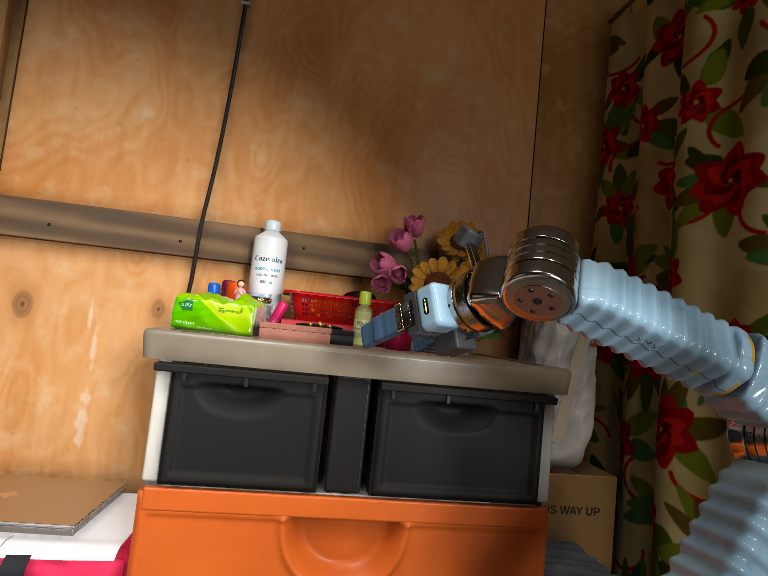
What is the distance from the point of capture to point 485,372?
807 mm

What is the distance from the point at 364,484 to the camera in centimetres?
83.2

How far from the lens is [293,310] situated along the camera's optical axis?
3.415 feet

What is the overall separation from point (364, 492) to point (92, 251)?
817mm

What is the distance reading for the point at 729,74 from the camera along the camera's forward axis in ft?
3.183

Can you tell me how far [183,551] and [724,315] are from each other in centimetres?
95.6

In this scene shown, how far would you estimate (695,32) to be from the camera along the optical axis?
3.339 feet

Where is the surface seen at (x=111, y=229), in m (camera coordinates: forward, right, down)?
(1.133, -0.593, -0.127)

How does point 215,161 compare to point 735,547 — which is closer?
point 735,547

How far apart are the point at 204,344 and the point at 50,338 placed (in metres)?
0.606

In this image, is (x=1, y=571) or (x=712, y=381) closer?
(x=712, y=381)

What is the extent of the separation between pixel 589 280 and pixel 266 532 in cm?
56.8

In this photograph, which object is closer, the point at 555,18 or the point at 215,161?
the point at 215,161

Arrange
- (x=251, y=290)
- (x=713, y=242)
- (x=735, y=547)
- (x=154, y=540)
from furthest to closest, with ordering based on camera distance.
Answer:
(x=251, y=290), (x=713, y=242), (x=154, y=540), (x=735, y=547)

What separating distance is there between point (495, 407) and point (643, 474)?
48.3cm

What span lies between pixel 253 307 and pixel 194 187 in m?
0.479

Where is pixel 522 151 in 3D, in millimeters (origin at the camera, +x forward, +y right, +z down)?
(1335, 355, -350)

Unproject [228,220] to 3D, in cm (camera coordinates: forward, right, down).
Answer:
(120.7, -36.0, -15.6)

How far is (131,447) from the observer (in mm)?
1143

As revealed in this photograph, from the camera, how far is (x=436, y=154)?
4.258 ft

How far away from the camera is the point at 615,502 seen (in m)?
1.080

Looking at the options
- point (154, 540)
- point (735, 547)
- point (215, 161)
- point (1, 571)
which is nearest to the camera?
point (735, 547)

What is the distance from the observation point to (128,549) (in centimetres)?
86.8
